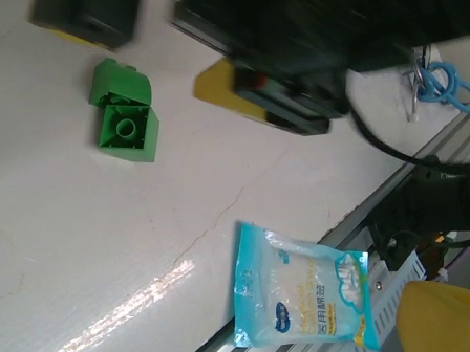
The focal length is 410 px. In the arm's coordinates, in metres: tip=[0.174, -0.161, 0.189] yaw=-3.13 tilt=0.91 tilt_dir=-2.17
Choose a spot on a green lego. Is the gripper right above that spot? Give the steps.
Green lego: at (128, 135)
Going straight down, the gripper lands at: (7, 278)
Error right in the image ≈ 0.064 m
Error up in the image ≈ 0.090 m
Image right, in the arm's axes = (cos(yaw), sin(yaw)) = (cos(-3.13), sin(-3.13)) = (-1.000, -0.012)
Image up, in the arm's axes = (-sin(yaw), cos(yaw)) = (0.012, -1.000)
Move = error right × image right + error up × image up = 0.064 × (-1.000, -0.012) + 0.090 × (0.012, -1.000) = (-0.063, -0.091) m
Goal = tip + move = (0.174, -0.161) + (-0.063, -0.091) = (0.111, -0.252) m
Distance to move = √((-0.063)² + (-0.091)²) = 0.111 m
Lined up (within 0.02 m)? 0.111 ≥ 0.02, so no
